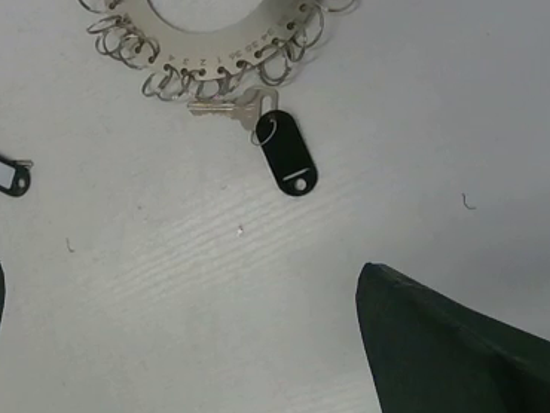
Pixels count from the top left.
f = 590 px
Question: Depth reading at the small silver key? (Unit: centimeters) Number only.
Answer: 32.6

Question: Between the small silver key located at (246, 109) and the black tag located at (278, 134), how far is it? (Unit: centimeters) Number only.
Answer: 2.5

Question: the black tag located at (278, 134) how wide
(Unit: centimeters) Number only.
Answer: 2.1

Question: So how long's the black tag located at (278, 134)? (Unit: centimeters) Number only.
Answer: 4.7

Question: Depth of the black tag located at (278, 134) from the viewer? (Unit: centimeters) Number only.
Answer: 31.6

